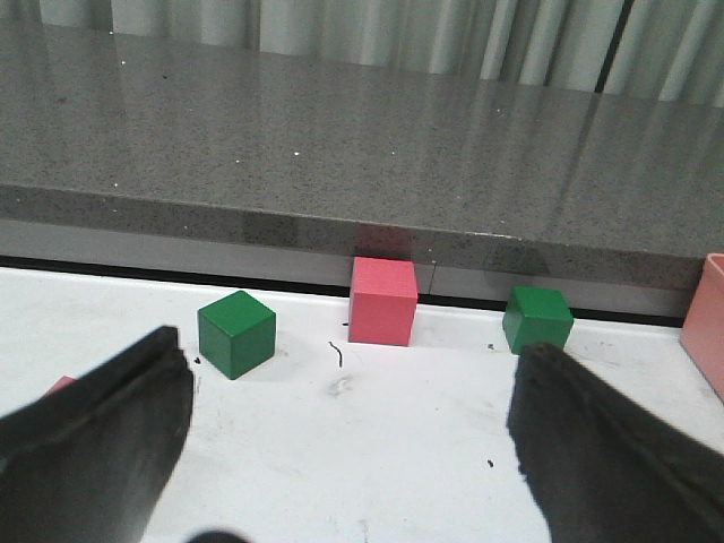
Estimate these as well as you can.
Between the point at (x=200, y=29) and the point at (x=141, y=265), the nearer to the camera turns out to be the point at (x=141, y=265).
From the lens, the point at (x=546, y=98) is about 1.02 metres away.
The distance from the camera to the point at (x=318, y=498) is 0.39 metres.
